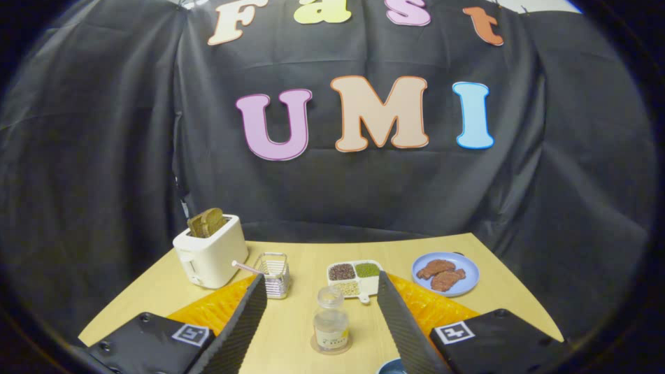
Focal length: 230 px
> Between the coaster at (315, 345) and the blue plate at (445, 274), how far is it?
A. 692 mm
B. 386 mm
B
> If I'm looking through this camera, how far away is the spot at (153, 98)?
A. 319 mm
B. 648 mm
B
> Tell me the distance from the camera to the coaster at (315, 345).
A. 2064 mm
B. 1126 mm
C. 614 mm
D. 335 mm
D
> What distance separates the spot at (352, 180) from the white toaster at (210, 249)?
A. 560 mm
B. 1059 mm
A
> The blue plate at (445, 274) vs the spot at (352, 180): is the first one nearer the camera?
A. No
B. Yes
B
